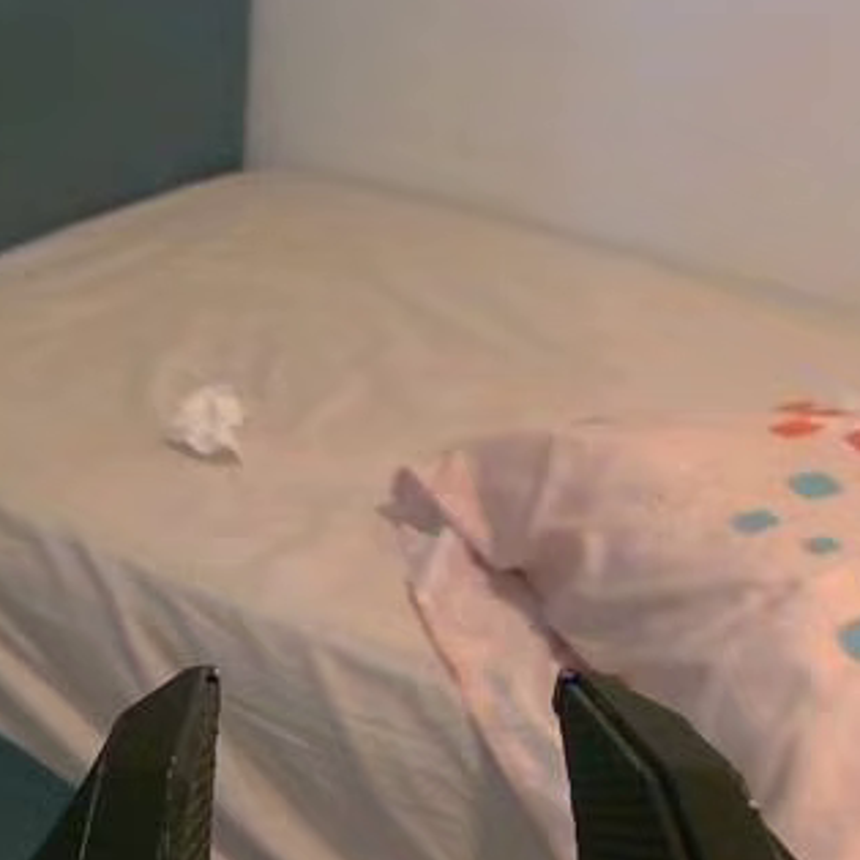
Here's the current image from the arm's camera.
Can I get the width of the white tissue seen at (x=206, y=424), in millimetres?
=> It measures about 51 mm.
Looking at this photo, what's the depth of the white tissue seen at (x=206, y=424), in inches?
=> About 31.5 in from the camera.
